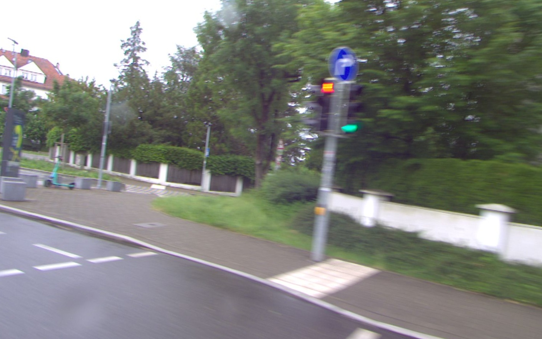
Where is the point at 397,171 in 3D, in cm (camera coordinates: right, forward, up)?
(299, 876, -4)

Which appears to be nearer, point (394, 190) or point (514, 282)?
point (514, 282)

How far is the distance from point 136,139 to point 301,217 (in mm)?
22728

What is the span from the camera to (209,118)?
3021cm

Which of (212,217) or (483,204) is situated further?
(212,217)

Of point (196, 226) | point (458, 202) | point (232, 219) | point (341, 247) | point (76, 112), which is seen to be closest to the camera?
point (458, 202)

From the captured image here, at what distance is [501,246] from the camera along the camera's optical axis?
6.46m

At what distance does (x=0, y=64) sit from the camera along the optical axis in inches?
2873

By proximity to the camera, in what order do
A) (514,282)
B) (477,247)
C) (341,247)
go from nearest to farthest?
1. (514,282)
2. (477,247)
3. (341,247)

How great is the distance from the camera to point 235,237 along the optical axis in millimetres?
8353

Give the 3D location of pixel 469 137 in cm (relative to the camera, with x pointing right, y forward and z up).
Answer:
(441, 812, 69)

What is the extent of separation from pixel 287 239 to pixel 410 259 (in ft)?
9.01

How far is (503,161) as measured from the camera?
23.7ft

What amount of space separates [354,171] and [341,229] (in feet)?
7.25

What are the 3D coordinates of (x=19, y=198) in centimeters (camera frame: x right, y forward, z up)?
(-639, 1028, -74)

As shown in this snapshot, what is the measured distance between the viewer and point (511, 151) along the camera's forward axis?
311 inches

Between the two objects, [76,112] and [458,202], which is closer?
[458,202]

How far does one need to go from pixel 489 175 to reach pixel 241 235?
5.35 meters

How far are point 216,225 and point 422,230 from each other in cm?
480

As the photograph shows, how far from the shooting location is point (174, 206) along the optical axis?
11291mm

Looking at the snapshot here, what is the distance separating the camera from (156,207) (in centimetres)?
1176

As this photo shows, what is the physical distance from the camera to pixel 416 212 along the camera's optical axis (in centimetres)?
781

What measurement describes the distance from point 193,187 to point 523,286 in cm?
2581
